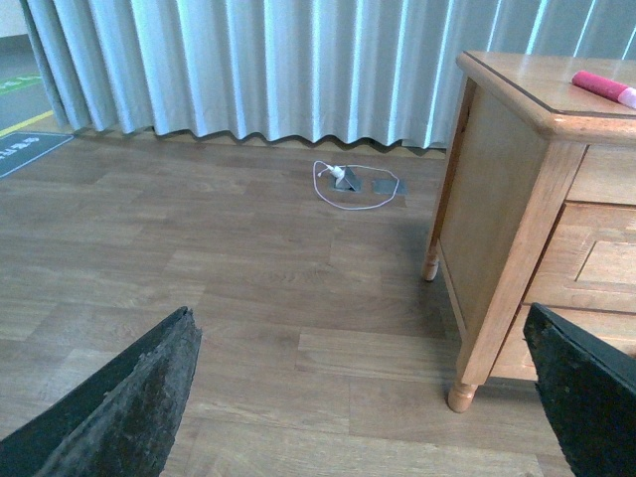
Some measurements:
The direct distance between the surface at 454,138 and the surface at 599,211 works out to 36.4 cm.
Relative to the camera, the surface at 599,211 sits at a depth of 43.8 cm.
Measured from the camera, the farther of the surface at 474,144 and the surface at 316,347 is the surface at 316,347.
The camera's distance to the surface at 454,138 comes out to 75.8 cm.
